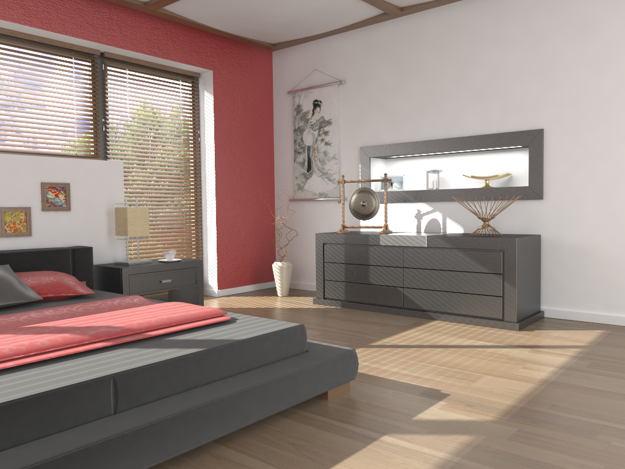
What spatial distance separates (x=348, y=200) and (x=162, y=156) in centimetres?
173

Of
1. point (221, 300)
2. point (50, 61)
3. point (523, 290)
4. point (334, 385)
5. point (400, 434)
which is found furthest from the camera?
point (221, 300)

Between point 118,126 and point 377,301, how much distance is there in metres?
2.56

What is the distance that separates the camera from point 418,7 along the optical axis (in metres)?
4.20

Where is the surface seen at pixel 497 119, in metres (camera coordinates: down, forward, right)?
(-0.87, 4.13, 1.41)

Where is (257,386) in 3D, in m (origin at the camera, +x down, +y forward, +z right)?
(0.55, 1.95, -0.20)

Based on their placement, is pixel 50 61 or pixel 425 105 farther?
pixel 425 105

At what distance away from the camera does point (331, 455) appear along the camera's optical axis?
1.78m

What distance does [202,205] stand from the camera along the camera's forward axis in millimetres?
5183

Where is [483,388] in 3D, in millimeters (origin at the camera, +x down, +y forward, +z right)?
(690, 2423, 766)

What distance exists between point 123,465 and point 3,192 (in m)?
2.68

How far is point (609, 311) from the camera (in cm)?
370

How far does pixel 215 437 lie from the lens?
1803mm

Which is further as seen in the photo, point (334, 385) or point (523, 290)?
point (523, 290)

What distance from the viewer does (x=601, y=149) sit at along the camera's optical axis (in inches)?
145

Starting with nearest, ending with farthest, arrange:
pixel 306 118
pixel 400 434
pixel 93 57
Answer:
pixel 400 434
pixel 93 57
pixel 306 118

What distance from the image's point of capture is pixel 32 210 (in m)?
3.70

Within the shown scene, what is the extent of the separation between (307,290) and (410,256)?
164 cm

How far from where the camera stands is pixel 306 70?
209 inches

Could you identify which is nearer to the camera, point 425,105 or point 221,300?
point 425,105

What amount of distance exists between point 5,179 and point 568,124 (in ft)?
12.6

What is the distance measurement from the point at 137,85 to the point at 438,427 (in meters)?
3.79

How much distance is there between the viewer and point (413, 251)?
4.01m
